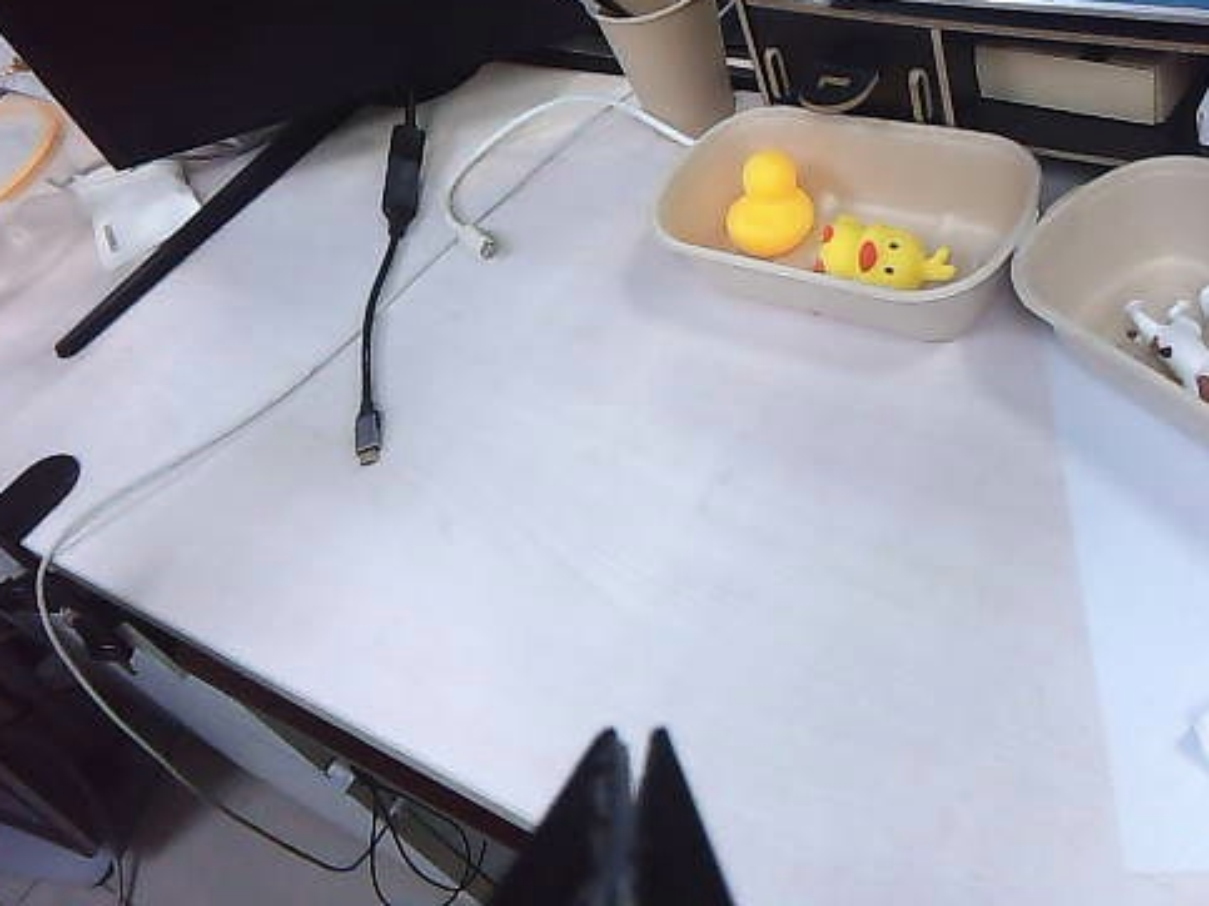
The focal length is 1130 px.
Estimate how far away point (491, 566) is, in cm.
49.5
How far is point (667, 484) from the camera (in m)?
0.503
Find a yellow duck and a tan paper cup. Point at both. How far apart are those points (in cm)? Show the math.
Yellow duck: pixel (769, 218), depth ≈ 57.5 cm
Tan paper cup: pixel (669, 43), depth ≈ 62.9 cm
Offset across the image ≈ 11.5 cm
Depth offset = 62.9 − 57.5 = 5.4 cm
Distance = √(offset across the image² + depth offset²) = √(11.5² + 5.4²) = 12.7 cm
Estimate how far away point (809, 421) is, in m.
0.510
